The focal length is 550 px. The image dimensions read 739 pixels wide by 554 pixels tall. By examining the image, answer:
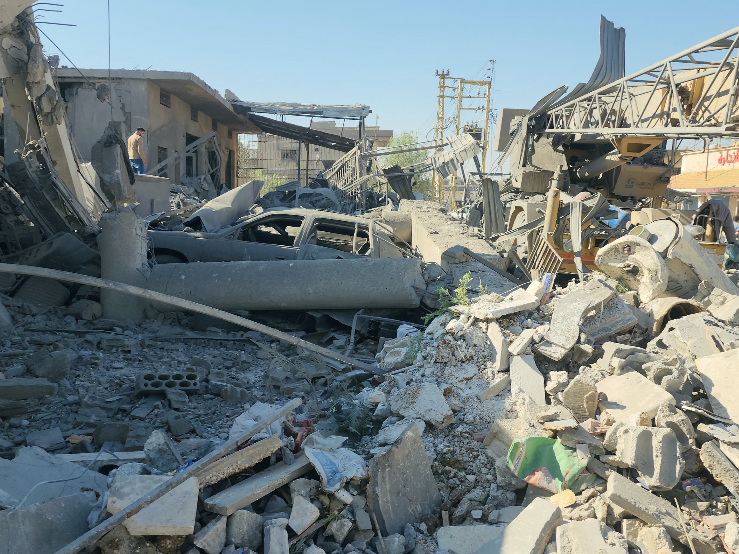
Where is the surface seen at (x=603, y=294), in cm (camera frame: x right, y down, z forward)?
(214, 16, 497)

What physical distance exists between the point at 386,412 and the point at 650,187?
29.2ft

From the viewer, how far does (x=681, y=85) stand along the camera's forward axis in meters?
7.35

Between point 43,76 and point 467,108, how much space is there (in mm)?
36446

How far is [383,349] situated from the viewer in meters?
5.24

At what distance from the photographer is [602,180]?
35.1ft

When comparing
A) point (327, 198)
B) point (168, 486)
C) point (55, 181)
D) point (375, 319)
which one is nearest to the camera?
point (168, 486)

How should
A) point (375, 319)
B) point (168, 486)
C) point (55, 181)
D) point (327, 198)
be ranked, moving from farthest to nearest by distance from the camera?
point (327, 198), point (55, 181), point (375, 319), point (168, 486)

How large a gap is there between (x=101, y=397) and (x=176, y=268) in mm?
2286

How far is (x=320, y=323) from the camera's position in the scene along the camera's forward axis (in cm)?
667

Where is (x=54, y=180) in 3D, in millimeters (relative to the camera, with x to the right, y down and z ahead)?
(-4436, -1357, 7856)

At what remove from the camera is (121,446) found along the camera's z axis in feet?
12.8

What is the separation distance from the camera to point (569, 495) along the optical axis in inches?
129

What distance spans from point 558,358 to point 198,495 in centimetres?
282

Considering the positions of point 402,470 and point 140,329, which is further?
point 140,329

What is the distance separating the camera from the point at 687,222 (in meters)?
9.95

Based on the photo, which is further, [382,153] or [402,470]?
[382,153]

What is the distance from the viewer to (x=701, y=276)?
228 inches

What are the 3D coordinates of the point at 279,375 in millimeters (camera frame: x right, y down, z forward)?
(-842, 915, 5146)

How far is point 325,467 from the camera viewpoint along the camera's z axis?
10.4 ft

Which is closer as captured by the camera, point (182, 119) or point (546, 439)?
point (546, 439)

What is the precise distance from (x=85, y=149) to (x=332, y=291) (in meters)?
12.2

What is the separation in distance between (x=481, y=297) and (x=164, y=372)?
9.86 ft
